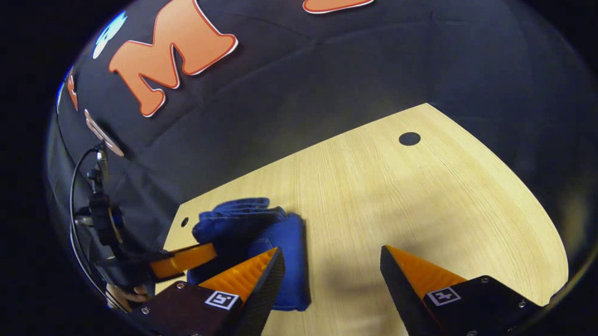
The distance between the lens and the spot at (188, 203) is 79.3 cm.
Along the camera's viewing axis, the spot at (330, 268) is 28.3 cm out.
Judging by eye, the spot at (283, 298) is 24.5 cm from the camera.
From the viewpoint of this photo, the spot at (298, 147) is 60.1 cm away.
The camera sees the spot at (189, 104) at a depth of 44.6 cm.
distance from the spot at (330, 268) to the spot at (188, 203) is roughly 77.3 cm
From the camera's viewpoint, the closer of the spot at (257, 94) and the spot at (424, 180) is the spot at (424, 180).
distance from the spot at (257, 94) to the spot at (189, 104) is roughly 19.8 cm
